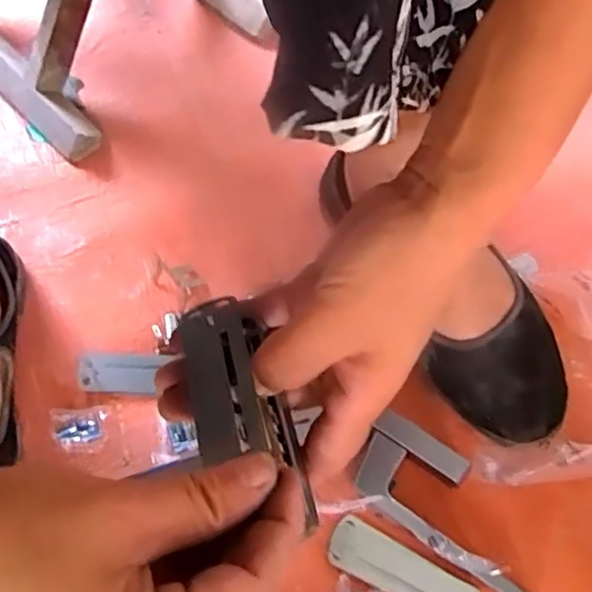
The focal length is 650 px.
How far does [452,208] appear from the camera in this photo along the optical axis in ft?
0.807

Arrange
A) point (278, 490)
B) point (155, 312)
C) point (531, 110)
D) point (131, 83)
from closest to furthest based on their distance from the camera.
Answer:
point (278, 490), point (531, 110), point (155, 312), point (131, 83)

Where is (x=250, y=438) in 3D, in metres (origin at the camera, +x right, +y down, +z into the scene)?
(-0.017, 0.054, 0.244)

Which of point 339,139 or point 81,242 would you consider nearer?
point 339,139

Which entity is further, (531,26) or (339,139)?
(531,26)

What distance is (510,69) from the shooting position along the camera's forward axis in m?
0.248

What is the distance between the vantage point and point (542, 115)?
9.64 inches

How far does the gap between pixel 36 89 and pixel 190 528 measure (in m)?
0.493

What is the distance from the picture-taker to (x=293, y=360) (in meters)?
0.248

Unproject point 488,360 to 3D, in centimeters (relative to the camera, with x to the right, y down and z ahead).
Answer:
(12.7, 4.3, 42.4)

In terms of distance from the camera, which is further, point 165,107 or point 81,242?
point 165,107

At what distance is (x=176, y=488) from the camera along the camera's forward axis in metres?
0.207

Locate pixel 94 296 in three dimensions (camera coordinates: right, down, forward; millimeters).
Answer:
(-157, 0, 506)

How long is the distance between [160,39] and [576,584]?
1.918 ft

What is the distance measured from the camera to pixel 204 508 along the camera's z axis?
209 mm

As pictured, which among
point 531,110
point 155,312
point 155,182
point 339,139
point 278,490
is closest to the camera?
point 339,139

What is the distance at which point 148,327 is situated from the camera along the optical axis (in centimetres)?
49.2

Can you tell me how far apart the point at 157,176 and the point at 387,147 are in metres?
0.254

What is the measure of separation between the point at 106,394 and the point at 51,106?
0.271 metres

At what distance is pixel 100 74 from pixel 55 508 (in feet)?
1.747

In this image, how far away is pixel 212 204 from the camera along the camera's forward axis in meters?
0.538

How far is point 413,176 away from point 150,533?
167mm

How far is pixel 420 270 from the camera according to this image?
0.791 ft
